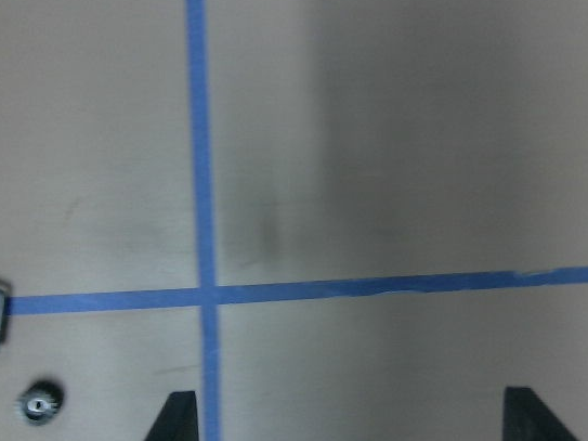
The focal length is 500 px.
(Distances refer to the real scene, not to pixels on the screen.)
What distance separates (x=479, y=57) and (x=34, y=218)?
10.19 inches

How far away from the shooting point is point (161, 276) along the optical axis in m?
0.28

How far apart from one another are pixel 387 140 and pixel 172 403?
191mm

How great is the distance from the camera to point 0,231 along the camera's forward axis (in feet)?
0.89

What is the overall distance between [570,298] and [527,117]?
0.361 feet

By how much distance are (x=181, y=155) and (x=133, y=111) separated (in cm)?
3.4

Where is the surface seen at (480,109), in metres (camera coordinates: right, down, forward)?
(0.105, -0.062, 0.281)

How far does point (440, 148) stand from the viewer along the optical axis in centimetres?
28.1

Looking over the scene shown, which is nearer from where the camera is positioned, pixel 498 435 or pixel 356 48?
pixel 356 48

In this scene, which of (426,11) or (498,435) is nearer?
(426,11)

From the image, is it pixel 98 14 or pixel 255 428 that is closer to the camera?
pixel 98 14

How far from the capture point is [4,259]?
10.78 inches

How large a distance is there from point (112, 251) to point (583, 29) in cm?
29.1

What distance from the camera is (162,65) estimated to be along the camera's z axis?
0.883 feet

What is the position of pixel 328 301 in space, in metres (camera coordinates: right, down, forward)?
(0.020, 0.046, 0.286)

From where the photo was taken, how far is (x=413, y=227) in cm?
28.4

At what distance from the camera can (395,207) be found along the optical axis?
0.28 metres

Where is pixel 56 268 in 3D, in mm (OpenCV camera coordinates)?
(-128, 26, 276)

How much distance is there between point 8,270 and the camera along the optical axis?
0.900 feet

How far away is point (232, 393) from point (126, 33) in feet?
0.67

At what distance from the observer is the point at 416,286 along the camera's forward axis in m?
0.29
